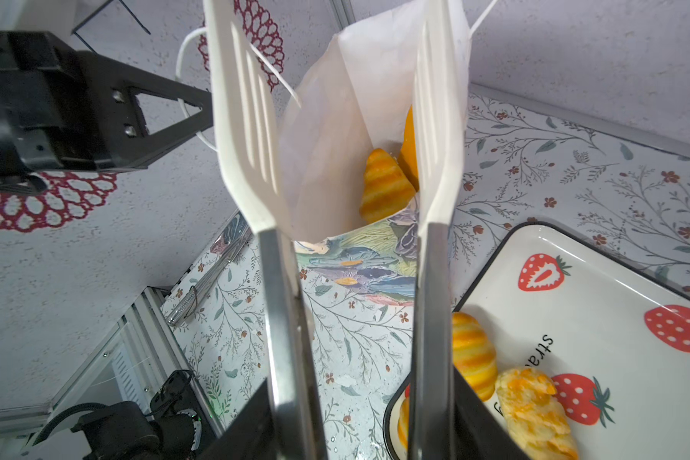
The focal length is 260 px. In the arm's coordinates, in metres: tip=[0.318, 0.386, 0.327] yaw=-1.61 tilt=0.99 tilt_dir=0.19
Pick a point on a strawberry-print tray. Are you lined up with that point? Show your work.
Strawberry-print tray: at (634, 352)
Spot straight below the gripper: (436, 369)
Error right in the picture ~ 0.223 m
Error up in the picture ~ 0.014 m
Picture right, in the arm's axes = (cos(yaw), sin(yaw)) = (cos(-1.61), sin(-1.61)) = (-0.039, -0.999)
Picture up, in the arm's axes = (-sin(yaw), cos(yaw)) = (0.999, -0.039)
Move = error right * picture right + error up * picture up = 0.223 * (-0.039, -0.999) + 0.014 * (0.999, -0.039) = (0.005, -0.223) m
Target = tip + move = (0.318, 0.386) + (0.005, -0.223) = (0.323, 0.163) m
Length of the move = sqrt(0.005**2 + (-0.223)**2) = 0.223 m
Lined up (within 0.02 m)? 0.223 >= 0.02, so no
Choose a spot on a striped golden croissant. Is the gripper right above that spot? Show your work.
Striped golden croissant: at (473, 350)
Spot straight below the gripper: (436, 369)
Error right in the picture ~ 0.049 m
Error up in the picture ~ 0.017 m
Picture right, in the arm's axes = (cos(yaw), sin(yaw)) = (cos(-1.61), sin(-1.61)) = (-0.039, -0.999)
Picture up, in the arm's axes = (-sin(yaw), cos(yaw)) = (0.999, -0.039)
Move = error right * picture right + error up * picture up = 0.049 * (-0.039, -0.999) + 0.017 * (0.999, -0.039) = (0.015, -0.050) m
Target = tip + move = (0.318, 0.386) + (0.015, -0.050) = (0.333, 0.336) m
Length of the move = sqrt(0.015**2 + (-0.050)**2) = 0.052 m
Lined up (within 0.02 m)? 0.052 >= 0.02, so no
